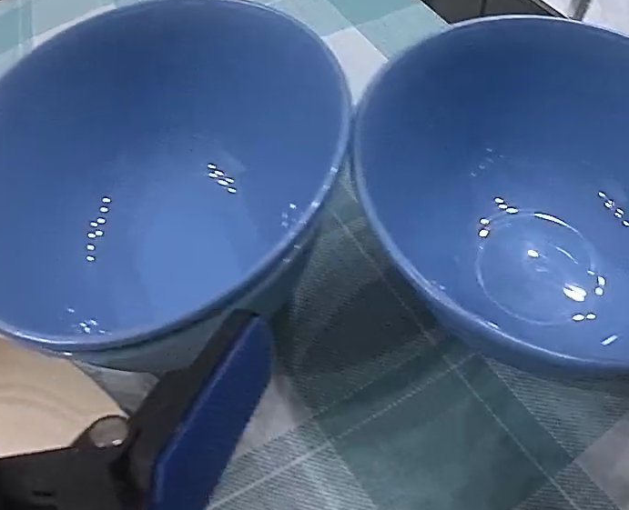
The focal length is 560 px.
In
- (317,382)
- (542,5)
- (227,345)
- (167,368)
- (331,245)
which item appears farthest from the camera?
(542,5)

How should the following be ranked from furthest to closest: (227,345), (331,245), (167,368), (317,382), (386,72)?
1. (331,245)
2. (317,382)
3. (386,72)
4. (167,368)
5. (227,345)

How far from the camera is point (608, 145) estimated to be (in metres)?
0.230

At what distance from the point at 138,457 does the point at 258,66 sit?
0.637 feet

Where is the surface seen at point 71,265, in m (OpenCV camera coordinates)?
(-0.110, 0.009, 0.235)

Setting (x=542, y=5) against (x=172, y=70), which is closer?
(x=172, y=70)

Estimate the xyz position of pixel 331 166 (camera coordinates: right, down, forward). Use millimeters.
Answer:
(5, -27, 173)

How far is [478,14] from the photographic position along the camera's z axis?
0.639 meters

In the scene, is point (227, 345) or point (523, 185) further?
point (523, 185)

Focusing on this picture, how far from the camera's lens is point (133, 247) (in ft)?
0.850

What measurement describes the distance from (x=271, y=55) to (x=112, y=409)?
156 millimetres

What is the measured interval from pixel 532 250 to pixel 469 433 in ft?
0.288

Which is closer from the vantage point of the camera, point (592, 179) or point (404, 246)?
point (404, 246)

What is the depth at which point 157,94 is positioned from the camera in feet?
0.847

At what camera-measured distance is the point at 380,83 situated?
0.664 ft

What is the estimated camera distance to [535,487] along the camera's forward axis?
7.74 inches

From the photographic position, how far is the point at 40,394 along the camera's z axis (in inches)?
8.35

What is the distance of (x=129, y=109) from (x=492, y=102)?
0.572 feet

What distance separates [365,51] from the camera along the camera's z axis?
1.155 feet

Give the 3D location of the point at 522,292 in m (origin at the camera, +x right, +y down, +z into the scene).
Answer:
(0.088, 0.018, 0.229)

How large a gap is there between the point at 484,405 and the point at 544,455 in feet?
0.108

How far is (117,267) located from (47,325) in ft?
0.201

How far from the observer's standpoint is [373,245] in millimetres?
270
